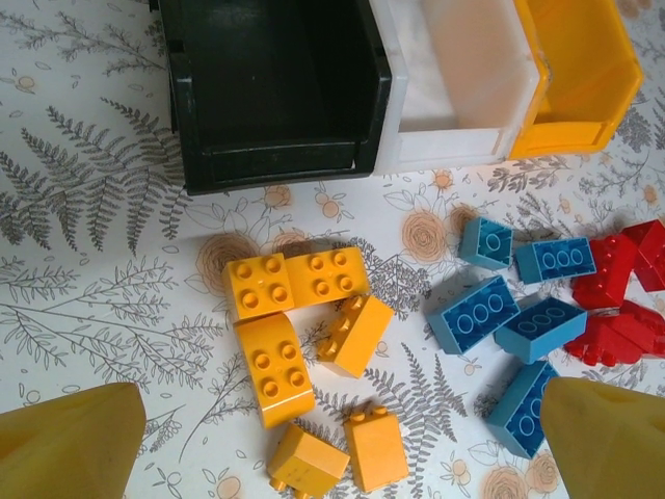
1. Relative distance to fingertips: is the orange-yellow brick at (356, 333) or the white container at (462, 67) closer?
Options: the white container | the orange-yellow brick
the orange-yellow brick
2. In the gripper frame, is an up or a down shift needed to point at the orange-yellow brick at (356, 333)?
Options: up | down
down
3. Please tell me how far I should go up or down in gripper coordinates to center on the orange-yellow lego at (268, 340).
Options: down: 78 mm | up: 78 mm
down: 78 mm
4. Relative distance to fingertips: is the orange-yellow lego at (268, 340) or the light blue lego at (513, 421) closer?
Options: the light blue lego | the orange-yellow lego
the orange-yellow lego
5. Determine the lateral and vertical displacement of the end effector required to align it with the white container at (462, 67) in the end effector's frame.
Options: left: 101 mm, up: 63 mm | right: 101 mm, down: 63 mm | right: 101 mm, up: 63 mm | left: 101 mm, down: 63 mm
right: 101 mm, up: 63 mm
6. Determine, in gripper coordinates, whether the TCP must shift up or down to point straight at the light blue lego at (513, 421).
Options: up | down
down
